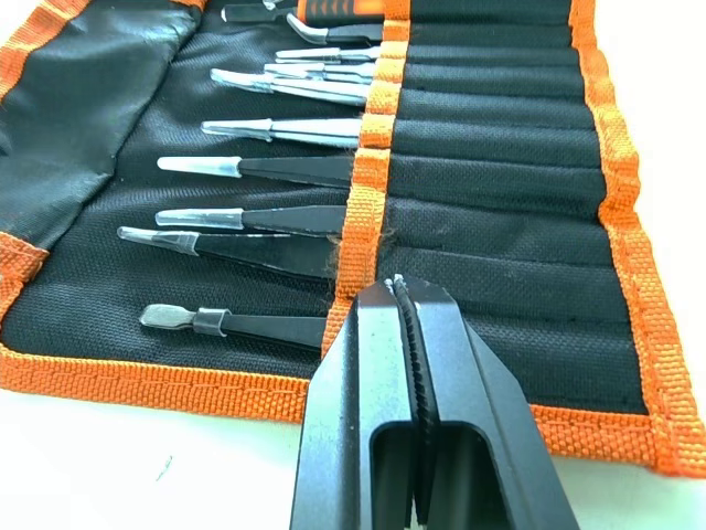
**Question:** For this image, determine the depth of the spot at (638, 359).
**Answer:** The distance from the camera to the spot at (638, 359) is 93 mm.

**Question:** Depth of the spot at (29, 215) from the viewer?
**Answer:** Looking through the camera, the spot at (29, 215) is about 126 mm away.

**Question:** What's the depth of the spot at (424, 290) in this frame?
**Answer:** From the viewpoint of this photo, the spot at (424, 290) is 87 mm away.

**Question:** Which one is closer to the lens, the spot at (290, 395) or the spot at (376, 89), in this image?
**Answer:** Looking at the spot at (290, 395) and the spot at (376, 89), the camera sits closer to the spot at (290, 395).

**Question:** Where along the depth axis is the spot at (70, 84), counting from the camera?
**Answer:** The depth of the spot at (70, 84) is 161 mm.

**Question:** How far back from the lens is the spot at (3, 396)?
**Answer:** The spot at (3, 396) is at a depth of 101 mm.

**Question:** Judging from the image, how far is the spot at (424, 290) from the spot at (638, 359)?
**Answer:** The actual distance between the spot at (424, 290) and the spot at (638, 359) is close to 51 mm.

